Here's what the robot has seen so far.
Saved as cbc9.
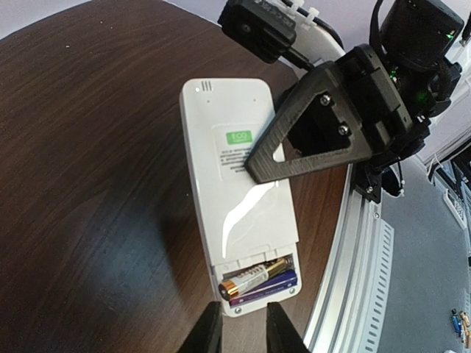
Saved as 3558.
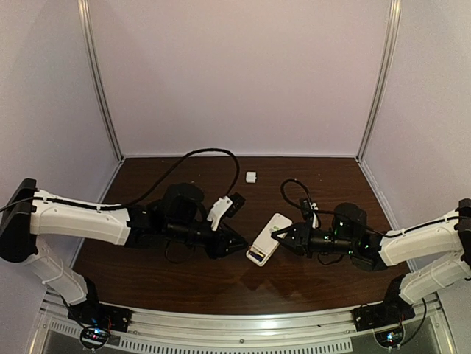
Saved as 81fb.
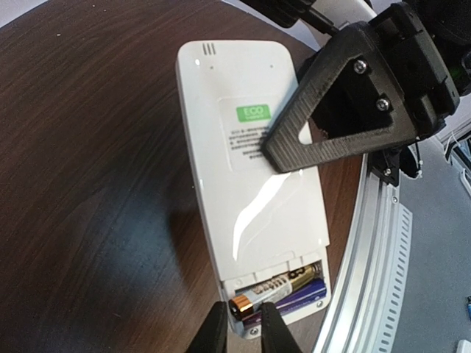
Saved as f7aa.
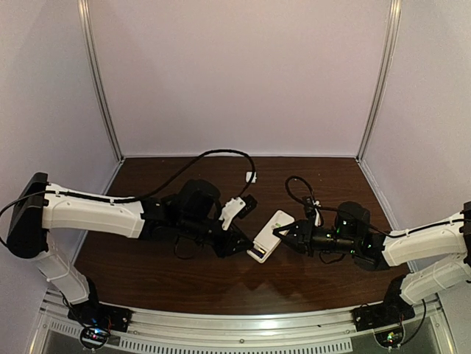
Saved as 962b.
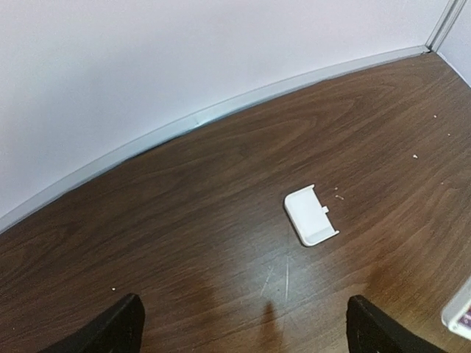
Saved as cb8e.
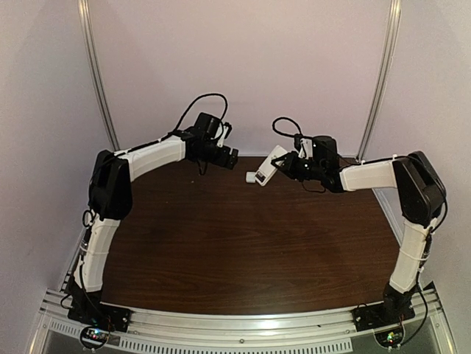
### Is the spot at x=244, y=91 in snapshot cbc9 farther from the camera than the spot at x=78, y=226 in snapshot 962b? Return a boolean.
False

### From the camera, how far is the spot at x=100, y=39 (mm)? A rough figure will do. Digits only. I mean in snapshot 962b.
170

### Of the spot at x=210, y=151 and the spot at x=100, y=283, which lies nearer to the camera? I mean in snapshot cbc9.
spot at x=210, y=151

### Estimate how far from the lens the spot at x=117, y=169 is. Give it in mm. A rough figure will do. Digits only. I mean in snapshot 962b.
267

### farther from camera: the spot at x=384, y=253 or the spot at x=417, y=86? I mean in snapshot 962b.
spot at x=417, y=86

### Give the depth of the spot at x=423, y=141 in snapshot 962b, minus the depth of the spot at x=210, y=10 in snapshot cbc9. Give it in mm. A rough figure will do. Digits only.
-273

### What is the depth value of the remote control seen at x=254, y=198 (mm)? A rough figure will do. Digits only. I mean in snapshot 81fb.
97

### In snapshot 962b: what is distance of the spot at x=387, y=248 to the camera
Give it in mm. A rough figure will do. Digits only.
226

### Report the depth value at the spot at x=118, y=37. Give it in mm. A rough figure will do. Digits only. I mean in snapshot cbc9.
372

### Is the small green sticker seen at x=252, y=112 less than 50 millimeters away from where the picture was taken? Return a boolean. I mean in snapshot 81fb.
False

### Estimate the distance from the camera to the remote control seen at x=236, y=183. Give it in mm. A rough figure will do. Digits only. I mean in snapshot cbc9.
129

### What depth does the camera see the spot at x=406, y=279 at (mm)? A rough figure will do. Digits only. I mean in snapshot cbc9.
337

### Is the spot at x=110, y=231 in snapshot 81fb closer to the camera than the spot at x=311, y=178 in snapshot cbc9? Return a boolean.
True

